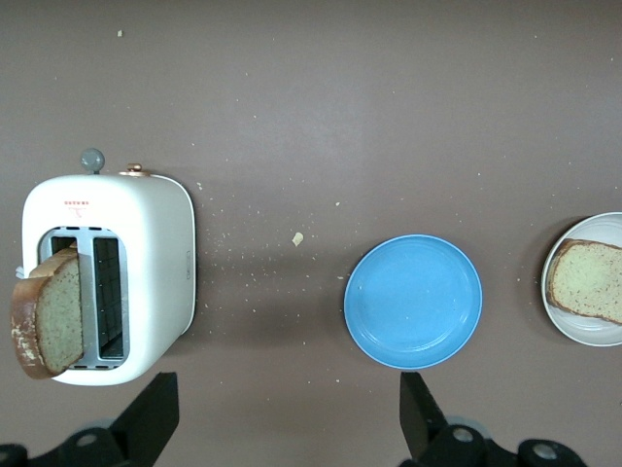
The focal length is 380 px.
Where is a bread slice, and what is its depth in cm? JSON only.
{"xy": [46, 310], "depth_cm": 32.6}
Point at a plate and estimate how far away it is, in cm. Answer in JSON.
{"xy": [413, 291], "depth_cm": 54.9}
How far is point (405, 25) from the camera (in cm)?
50.2
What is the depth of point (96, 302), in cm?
38.7
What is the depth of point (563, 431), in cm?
59.2
